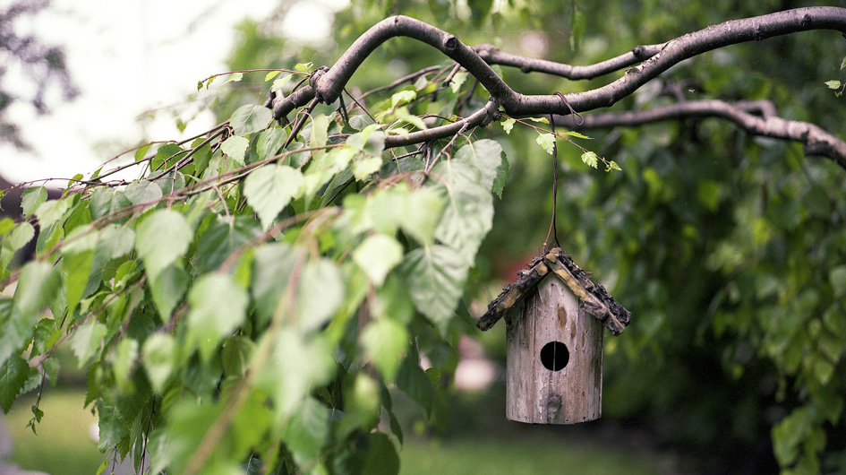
Operator: What is the Euclidean distance between the birdhouse roof at <571, 280> and the wooden birdhouse at <555, 341>? Report lengths in centimeters. Answer in JSON.
Robot: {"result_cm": 8}
Operator: From where this photo was taken, how far away is the wooden birdhouse at <555, 341>? Report lengths in centimeters. Answer in JSON.
Robot: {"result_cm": 95}
Operator: What distance is the point at <455, 223> from the camera at? Report lengths in centimeters. Answer in JSON.
Robot: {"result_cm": 65}
Operator: Depth estimate for the birdhouse roof, please. Report lengths in centimeters. Answer in JSON.
Robot: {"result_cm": 92}
